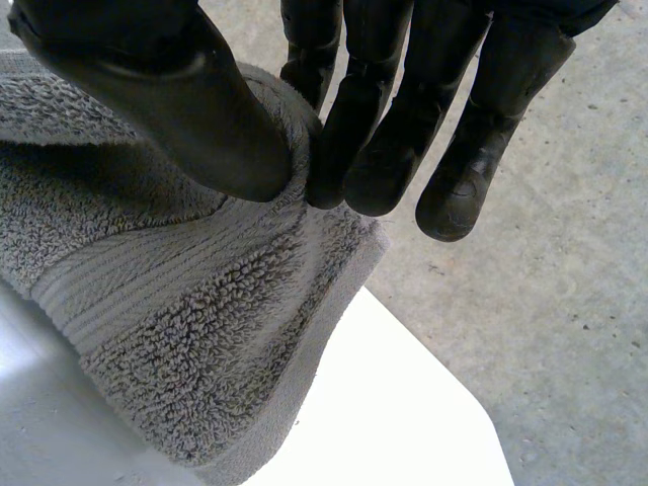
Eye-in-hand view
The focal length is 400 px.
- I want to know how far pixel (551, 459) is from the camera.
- 66.1 cm.
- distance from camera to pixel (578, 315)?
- 62.7 cm.
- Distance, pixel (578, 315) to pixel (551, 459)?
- 25.1 cm.
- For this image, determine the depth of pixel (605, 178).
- 59.7 cm.
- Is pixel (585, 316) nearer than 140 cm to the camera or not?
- Yes.
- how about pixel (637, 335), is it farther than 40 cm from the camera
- Yes.
